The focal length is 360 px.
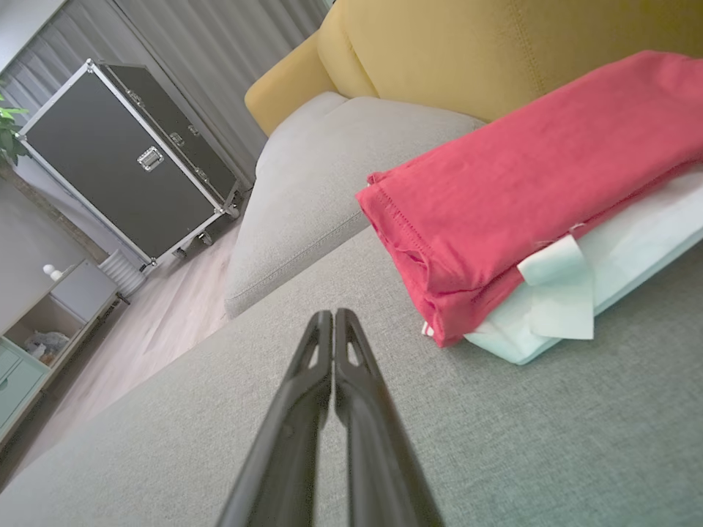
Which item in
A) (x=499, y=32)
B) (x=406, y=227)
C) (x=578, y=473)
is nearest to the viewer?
(x=578, y=473)

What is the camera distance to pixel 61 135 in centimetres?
221.1

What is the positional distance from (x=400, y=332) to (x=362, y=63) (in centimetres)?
147.2

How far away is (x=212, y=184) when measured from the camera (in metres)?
2.68

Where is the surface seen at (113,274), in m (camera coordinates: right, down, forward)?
(-2.038, 0.087, 2.960)

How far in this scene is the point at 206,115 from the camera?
3295mm

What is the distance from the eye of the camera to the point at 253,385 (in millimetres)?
278

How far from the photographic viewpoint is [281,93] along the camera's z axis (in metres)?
2.57

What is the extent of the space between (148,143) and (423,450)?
2684 millimetres

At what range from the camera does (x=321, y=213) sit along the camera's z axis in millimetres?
622

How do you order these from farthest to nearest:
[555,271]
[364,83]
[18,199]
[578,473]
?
1. [18,199]
2. [364,83]
3. [555,271]
4. [578,473]

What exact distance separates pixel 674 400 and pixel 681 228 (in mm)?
70

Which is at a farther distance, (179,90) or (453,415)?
(179,90)

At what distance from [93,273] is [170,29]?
2090 mm

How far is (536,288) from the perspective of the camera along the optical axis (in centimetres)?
18.0

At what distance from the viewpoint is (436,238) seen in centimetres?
20.9

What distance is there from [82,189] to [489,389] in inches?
116.01

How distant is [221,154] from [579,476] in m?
3.67

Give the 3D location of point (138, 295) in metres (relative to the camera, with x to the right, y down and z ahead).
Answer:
(-1.759, 0.261, 2.869)

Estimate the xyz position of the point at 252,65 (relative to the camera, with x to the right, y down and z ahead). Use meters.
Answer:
(-0.858, -1.705, 3.191)

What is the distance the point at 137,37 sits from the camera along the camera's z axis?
298.1 cm

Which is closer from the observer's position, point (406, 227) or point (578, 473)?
point (578, 473)

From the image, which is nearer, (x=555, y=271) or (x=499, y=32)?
(x=555, y=271)
